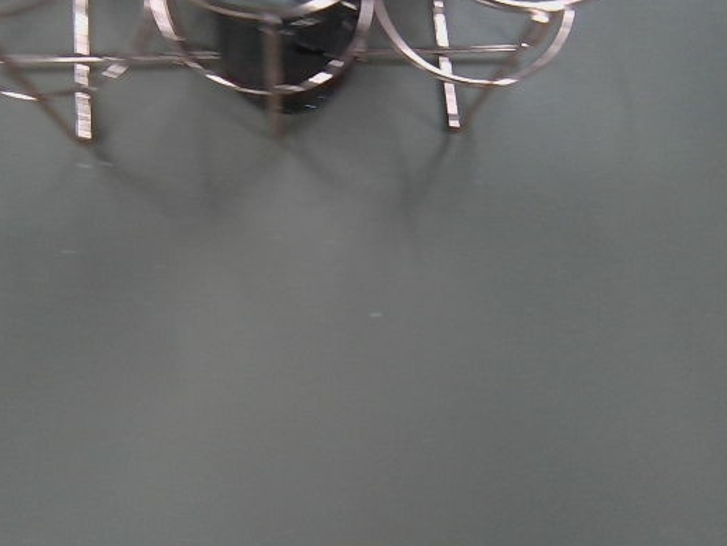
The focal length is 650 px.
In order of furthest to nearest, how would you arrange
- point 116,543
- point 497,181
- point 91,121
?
1. point 497,181
2. point 91,121
3. point 116,543

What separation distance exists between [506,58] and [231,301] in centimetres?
18.2

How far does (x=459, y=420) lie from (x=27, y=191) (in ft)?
0.71

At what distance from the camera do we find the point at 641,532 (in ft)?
0.98

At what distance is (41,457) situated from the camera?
0.27 meters

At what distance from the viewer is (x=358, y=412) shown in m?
0.29

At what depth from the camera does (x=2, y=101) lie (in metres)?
0.28

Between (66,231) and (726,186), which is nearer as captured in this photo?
(66,231)

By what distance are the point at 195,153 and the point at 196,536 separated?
0.17 m

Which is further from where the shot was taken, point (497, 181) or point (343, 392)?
point (497, 181)

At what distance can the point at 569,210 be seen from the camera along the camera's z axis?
0.32m

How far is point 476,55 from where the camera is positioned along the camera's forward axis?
1.060 feet

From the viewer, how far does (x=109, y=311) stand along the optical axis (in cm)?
27.8

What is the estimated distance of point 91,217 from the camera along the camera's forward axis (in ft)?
0.93

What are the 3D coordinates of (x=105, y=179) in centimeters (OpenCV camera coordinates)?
(-11.5, -4.2, 28.6)

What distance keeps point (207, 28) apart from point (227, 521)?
0.22 m

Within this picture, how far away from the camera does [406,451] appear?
288mm

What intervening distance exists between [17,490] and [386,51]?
255mm

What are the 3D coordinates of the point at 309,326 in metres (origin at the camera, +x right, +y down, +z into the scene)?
(-0.024, 0.024, 0.290)

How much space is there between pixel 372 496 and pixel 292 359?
6.8cm

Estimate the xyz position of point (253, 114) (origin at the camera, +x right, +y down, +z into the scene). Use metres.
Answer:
(-0.051, -0.074, 0.301)

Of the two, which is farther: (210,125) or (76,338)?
(210,125)

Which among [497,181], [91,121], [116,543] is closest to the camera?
[116,543]
